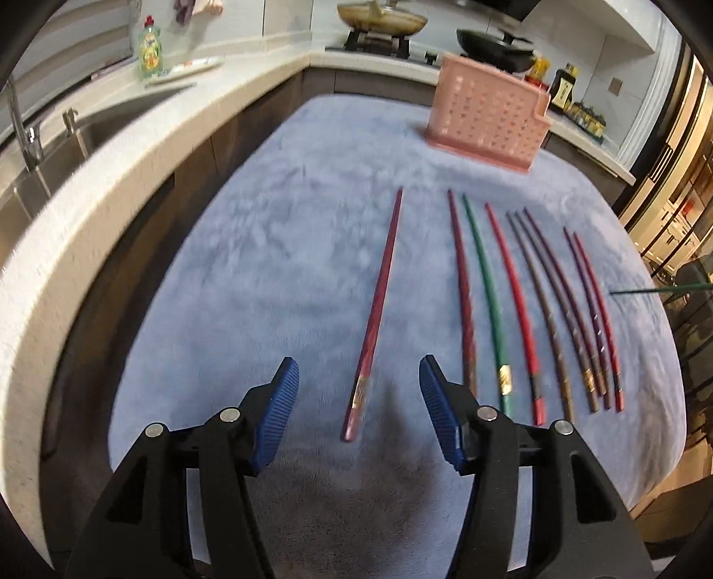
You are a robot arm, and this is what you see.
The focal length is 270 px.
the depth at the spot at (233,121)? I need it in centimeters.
33
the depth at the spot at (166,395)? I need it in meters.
0.13
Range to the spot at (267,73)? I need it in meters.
0.35
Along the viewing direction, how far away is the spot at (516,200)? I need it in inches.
12
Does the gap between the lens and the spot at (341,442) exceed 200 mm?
No
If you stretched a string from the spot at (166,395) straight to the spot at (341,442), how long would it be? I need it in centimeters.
11
